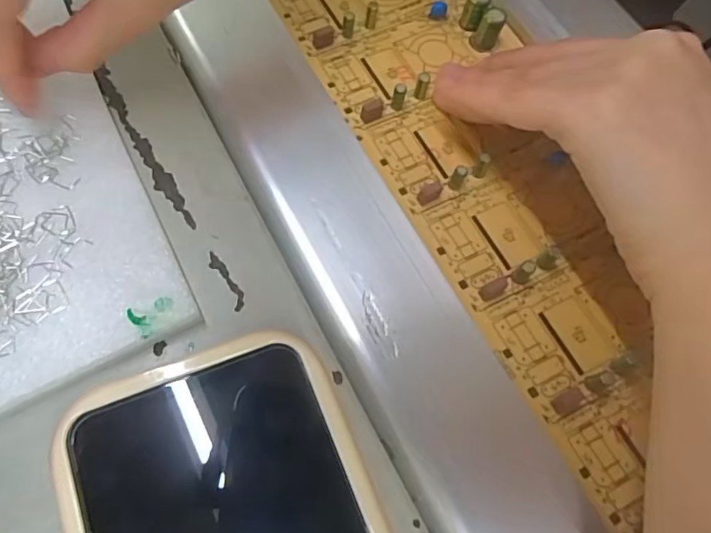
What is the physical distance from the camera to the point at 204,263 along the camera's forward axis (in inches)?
7.50

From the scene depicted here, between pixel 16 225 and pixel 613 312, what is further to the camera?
pixel 613 312

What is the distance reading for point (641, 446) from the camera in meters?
0.194

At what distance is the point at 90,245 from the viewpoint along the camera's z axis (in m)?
0.175

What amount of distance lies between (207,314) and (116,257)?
3.5cm

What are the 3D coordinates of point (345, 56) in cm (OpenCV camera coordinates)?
(-0.5, -9.4, 24.5)

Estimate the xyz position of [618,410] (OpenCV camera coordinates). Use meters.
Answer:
(0.088, 0.049, 0.199)

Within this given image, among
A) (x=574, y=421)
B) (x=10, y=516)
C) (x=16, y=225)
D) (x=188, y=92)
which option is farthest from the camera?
(x=188, y=92)

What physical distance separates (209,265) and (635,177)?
0.439 feet

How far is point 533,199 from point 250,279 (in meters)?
0.118

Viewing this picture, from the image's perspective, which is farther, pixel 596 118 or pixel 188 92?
pixel 188 92

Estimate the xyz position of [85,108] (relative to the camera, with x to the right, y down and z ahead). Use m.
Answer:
(-0.101, -0.059, 0.199)

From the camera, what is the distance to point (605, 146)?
0.542ft

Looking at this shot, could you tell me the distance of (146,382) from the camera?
16.1cm

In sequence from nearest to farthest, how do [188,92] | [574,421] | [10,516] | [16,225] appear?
[10,516] → [16,225] → [574,421] → [188,92]

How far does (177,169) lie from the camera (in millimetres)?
203

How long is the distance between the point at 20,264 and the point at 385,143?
5.63 inches

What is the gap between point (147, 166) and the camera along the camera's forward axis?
0.202m

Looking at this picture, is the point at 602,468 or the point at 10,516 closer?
the point at 10,516

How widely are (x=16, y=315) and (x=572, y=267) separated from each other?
194 mm

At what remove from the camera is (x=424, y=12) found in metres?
0.260

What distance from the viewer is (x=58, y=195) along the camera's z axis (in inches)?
7.13

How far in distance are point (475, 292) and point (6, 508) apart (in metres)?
0.166
